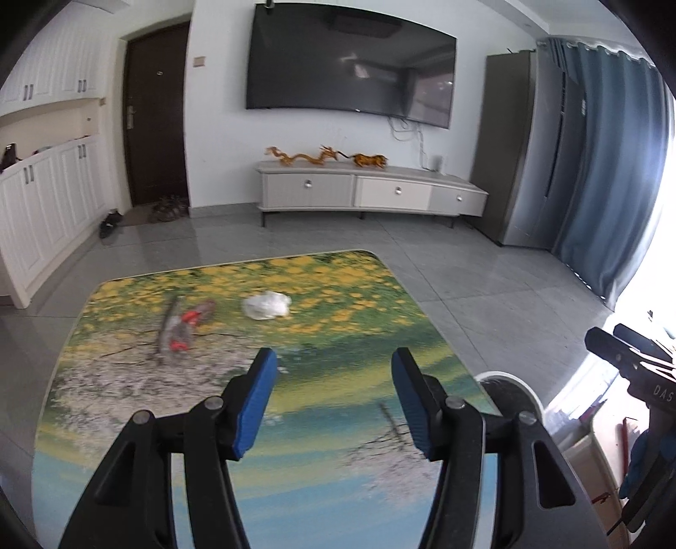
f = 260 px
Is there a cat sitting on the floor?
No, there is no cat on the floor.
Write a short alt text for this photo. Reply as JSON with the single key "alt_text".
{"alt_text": "Two gripper fingers over a table with a flowery landscape print, in a living room with a wall-mounted TV."}
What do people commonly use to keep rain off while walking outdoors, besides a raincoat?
An umbrella
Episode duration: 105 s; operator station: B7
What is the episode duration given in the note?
105 s
closer one? the crumpled white paper ball at pixel 267,304 / the flower-print table at pixel 338,287
The crumpled white paper ball.
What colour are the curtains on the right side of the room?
Greyish blue
Tell me if the crumpled white paper ball at pixel 267,304 would slide into a 0.017 m opening without touching the sides. Answer yes or no.
No.
